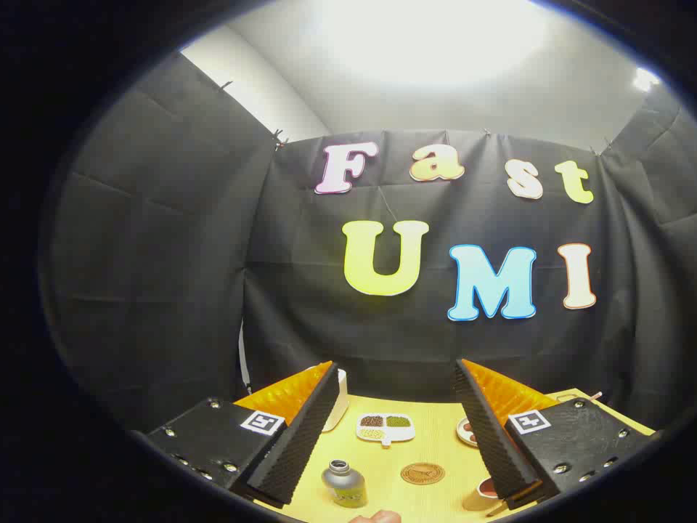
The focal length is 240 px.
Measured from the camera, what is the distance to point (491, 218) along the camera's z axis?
74.0 centimetres

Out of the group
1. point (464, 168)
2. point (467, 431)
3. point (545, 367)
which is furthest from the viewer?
point (464, 168)

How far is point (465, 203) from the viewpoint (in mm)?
780

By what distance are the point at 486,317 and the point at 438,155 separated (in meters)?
0.76

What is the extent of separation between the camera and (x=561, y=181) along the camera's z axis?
670 mm

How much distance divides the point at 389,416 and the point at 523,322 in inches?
22.78

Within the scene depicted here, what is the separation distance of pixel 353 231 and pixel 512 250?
1.922 feet

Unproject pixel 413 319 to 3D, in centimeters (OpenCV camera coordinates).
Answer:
(21.0, 22.3, 74.2)

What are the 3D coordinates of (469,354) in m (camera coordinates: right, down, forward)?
(0.392, 0.364, 0.665)

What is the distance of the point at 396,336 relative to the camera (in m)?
0.75

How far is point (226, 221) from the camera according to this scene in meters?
0.90

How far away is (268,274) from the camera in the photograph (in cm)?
93.5

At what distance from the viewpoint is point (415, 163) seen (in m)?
0.88

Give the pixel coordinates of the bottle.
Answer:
(345, 484)

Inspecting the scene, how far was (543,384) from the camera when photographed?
54.3cm

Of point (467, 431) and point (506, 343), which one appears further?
point (506, 343)

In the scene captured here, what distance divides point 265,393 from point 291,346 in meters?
0.82

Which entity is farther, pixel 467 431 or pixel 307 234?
pixel 307 234
